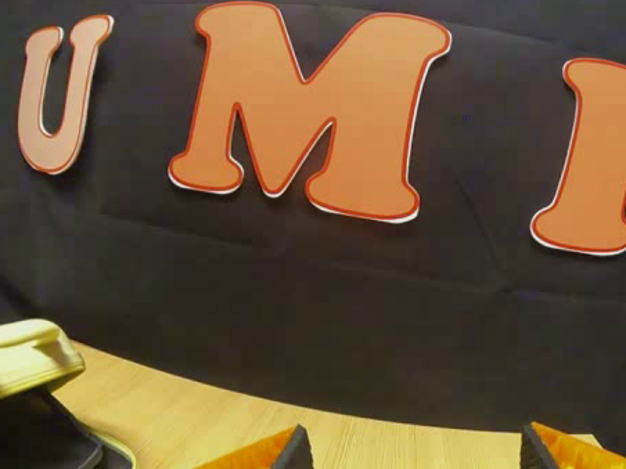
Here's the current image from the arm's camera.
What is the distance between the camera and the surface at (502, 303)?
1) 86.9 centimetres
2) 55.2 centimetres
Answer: 2
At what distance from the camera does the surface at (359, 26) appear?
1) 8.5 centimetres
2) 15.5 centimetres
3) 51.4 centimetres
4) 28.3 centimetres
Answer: 3
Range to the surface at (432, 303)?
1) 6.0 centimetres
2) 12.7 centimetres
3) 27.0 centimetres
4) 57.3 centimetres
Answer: 4
